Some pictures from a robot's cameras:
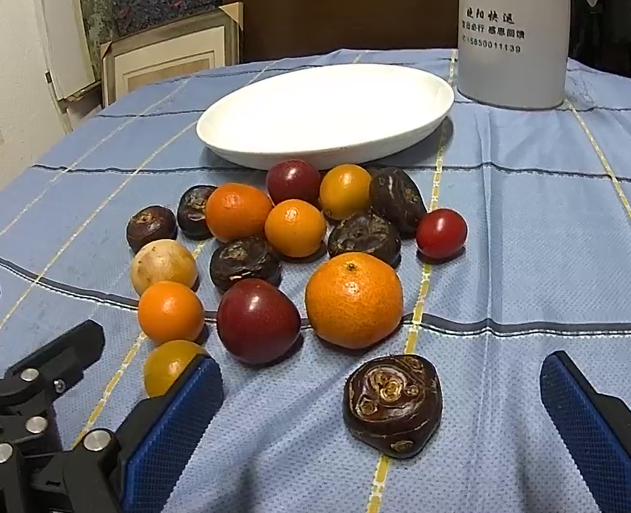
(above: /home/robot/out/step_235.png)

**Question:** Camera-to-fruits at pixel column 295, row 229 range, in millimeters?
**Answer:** 233

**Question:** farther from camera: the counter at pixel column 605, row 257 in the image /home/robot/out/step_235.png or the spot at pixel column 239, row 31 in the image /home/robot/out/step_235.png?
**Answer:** spot at pixel column 239, row 31 in the image /home/robot/out/step_235.png

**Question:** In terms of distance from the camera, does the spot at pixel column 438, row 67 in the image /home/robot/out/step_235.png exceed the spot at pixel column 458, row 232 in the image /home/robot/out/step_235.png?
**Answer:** yes

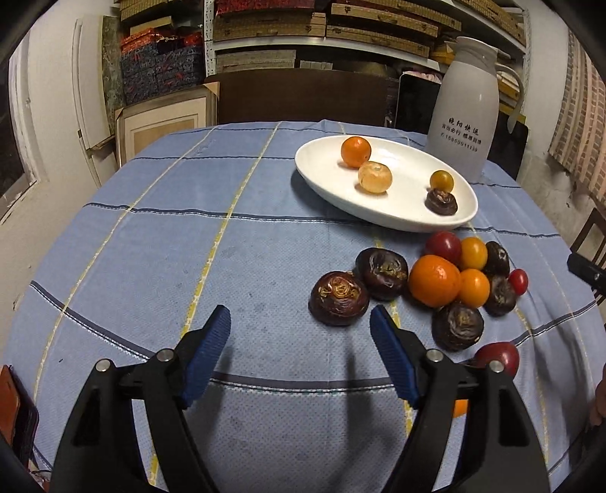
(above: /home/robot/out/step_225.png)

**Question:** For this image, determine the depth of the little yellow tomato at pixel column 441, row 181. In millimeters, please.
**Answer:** 271

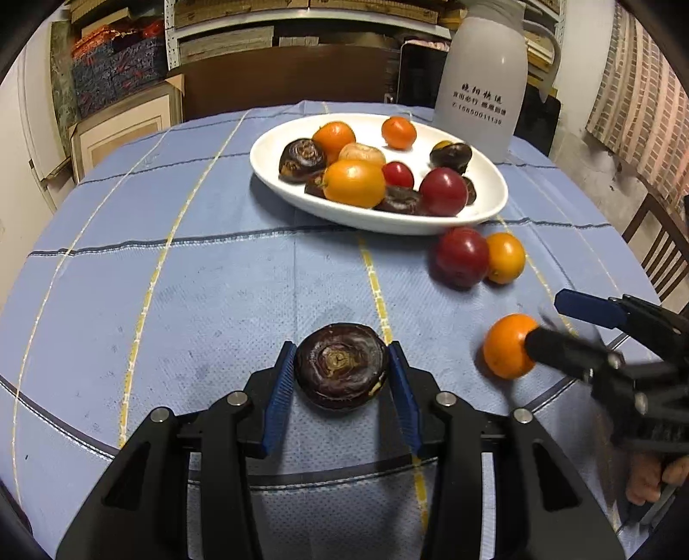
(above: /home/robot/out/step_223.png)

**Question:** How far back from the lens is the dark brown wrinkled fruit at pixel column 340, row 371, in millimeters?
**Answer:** 105

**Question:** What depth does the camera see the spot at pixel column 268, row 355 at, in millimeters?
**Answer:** 135

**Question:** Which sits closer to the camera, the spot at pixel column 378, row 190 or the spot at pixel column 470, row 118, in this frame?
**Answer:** spot at pixel column 378, row 190

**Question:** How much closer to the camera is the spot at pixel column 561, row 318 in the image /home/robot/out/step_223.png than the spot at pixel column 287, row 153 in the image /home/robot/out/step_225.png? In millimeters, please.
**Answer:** 220

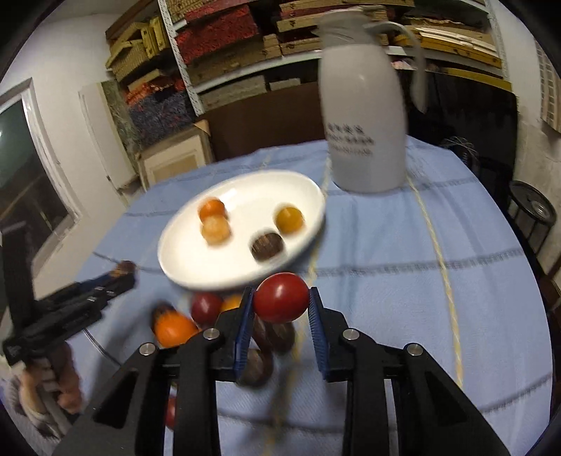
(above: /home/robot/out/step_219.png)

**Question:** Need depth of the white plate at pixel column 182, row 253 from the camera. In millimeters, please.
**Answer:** 312

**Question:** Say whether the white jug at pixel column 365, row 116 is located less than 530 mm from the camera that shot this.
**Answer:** yes

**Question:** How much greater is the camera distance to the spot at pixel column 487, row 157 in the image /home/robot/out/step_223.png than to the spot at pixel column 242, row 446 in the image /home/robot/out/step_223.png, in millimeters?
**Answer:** 270

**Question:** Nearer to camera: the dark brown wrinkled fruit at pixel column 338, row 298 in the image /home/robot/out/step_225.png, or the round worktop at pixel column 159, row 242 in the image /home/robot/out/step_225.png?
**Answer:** dark brown wrinkled fruit

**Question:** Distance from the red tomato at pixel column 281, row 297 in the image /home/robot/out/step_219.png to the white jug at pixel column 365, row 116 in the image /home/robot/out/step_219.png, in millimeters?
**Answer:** 264

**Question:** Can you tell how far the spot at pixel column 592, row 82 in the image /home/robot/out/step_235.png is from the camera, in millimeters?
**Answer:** 425

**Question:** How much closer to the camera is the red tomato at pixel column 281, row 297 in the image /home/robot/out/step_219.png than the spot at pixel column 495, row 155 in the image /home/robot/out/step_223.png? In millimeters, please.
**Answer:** 222

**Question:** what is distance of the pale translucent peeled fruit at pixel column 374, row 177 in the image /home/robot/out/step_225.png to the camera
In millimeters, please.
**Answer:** 261

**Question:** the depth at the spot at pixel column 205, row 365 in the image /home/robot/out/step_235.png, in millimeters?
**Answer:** 110

